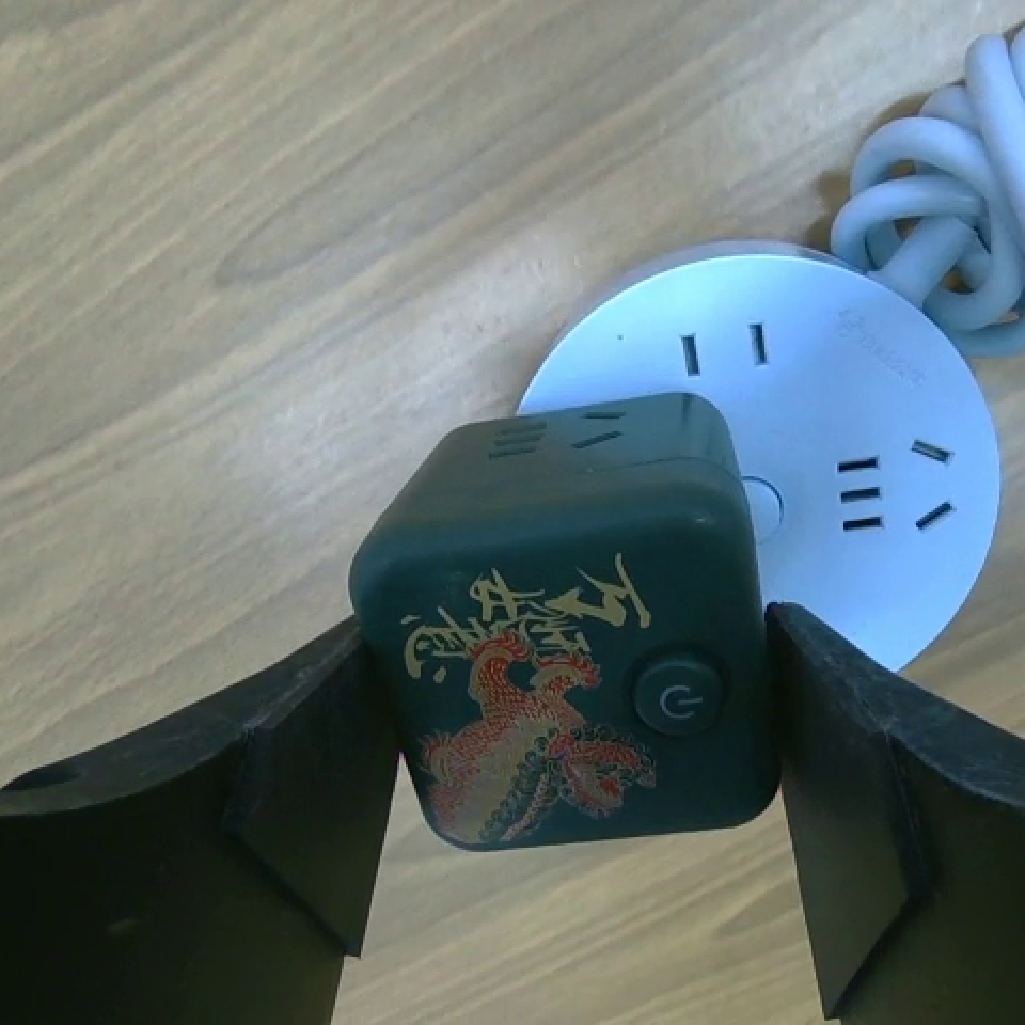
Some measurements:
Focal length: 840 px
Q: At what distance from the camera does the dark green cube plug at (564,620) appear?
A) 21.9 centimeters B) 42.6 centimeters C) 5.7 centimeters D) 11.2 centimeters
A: D
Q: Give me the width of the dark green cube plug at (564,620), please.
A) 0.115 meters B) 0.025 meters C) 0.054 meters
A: C
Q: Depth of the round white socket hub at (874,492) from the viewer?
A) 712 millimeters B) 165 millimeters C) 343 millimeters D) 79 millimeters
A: B
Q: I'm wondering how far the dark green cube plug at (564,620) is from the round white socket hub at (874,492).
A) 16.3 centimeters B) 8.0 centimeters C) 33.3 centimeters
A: B
